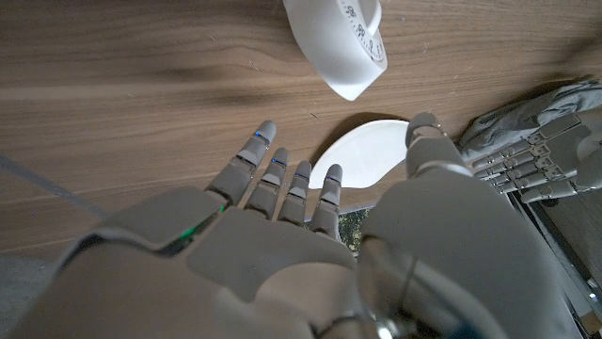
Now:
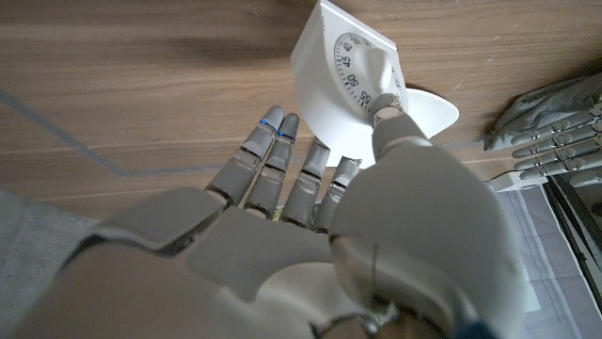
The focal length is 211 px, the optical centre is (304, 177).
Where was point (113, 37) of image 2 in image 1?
[115, 93]
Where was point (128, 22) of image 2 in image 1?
[132, 79]
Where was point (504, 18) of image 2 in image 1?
[461, 63]
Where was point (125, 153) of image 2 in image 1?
[113, 194]
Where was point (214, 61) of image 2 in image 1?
[214, 107]
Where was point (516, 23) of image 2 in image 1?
[470, 65]
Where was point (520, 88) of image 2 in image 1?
[477, 112]
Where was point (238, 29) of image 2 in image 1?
[238, 81]
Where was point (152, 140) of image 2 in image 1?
[144, 180]
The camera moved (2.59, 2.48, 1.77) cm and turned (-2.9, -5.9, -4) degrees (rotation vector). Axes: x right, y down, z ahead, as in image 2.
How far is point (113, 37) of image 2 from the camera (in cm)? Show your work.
Match in image 1: (115, 93)
Lens distortion: small, but non-square pixels can throw off triangulation
Estimated depth ≈ 20.0 cm
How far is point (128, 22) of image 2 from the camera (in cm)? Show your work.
Match in image 1: (132, 79)
Lens distortion: small, but non-square pixels can throw off triangulation
Estimated depth ≈ 19.2 cm
